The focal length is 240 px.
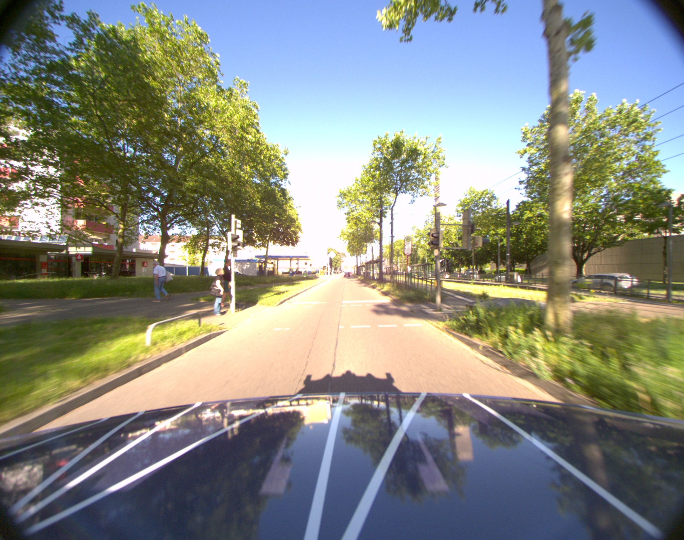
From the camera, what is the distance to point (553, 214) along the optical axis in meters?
3.78

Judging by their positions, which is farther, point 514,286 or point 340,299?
point 514,286

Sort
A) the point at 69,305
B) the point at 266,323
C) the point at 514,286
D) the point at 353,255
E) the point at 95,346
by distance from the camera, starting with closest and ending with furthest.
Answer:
the point at 95,346 → the point at 266,323 → the point at 69,305 → the point at 514,286 → the point at 353,255

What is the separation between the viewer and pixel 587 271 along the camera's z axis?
1520 inches

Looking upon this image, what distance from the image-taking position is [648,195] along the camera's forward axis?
26.4m

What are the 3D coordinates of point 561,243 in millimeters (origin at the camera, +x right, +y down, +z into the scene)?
(3346, -453, 3687)

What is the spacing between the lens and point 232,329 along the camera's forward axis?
7189 mm

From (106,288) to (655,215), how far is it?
47.4m

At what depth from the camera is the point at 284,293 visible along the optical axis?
1563 cm

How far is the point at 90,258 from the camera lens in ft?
98.2

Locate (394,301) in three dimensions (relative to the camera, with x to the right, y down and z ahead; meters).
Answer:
(2.57, 1.44, 12.02)

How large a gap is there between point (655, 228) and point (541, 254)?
83.7ft

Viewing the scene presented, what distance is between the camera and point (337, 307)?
10943 mm

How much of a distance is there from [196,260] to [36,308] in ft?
259

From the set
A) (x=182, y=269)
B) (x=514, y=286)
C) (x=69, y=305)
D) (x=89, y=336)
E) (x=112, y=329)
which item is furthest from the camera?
(x=182, y=269)

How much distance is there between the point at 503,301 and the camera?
11.4 m

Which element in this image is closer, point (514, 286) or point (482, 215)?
point (514, 286)

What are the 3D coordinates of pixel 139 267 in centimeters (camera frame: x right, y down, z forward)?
(-3166, -81, 3723)

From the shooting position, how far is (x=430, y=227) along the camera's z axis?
132 feet

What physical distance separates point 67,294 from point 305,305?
11590 mm

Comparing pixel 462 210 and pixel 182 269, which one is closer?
pixel 462 210

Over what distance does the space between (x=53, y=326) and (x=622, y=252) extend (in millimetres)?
54466

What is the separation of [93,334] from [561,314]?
30.0ft
